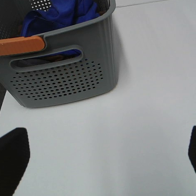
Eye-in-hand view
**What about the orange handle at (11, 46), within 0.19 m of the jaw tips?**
no

